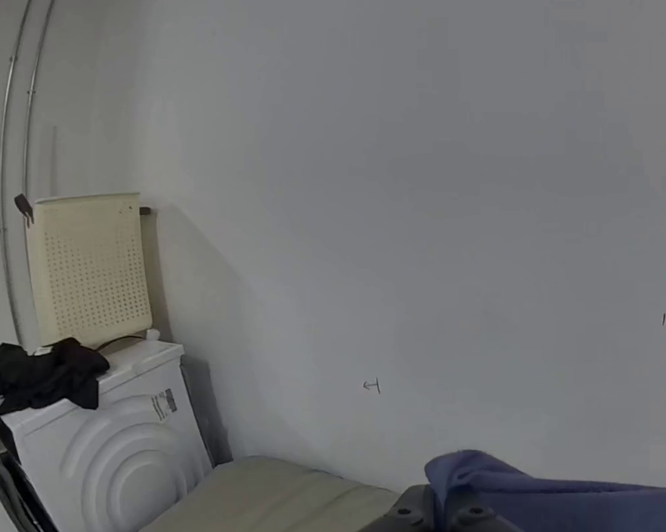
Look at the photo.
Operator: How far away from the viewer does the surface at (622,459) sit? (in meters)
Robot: 0.54 meters
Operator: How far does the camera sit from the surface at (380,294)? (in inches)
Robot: 32 inches
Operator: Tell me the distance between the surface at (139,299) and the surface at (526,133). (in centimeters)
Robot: 121 centimeters
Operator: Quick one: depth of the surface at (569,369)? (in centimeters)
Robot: 60 centimeters
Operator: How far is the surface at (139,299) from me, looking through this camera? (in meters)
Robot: 1.19 meters
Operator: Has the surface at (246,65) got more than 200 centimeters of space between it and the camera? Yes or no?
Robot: no
